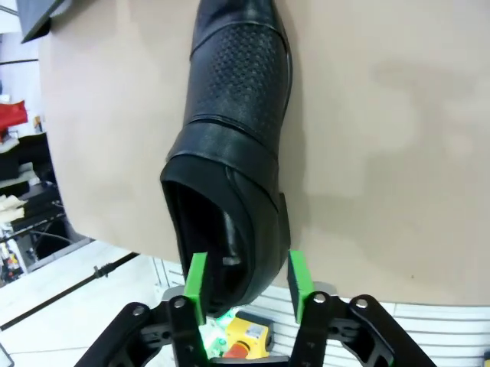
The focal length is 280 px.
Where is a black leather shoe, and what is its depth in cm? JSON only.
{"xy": [227, 204], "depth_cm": 15.3}
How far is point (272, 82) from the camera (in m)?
0.173
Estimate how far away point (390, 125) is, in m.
0.177
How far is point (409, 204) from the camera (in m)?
0.187
